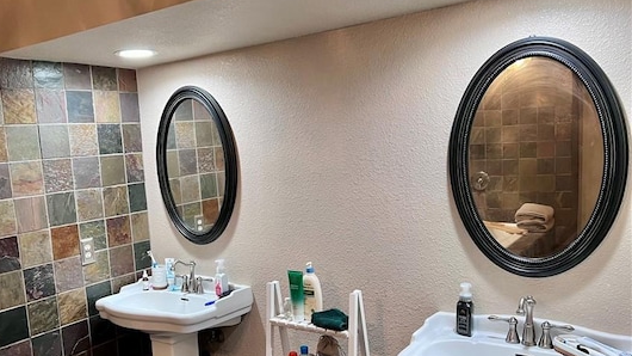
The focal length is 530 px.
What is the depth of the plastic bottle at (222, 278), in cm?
252.0
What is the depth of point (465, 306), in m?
1.873
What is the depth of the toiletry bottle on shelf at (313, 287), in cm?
210.7
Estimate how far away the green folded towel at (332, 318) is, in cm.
198.9
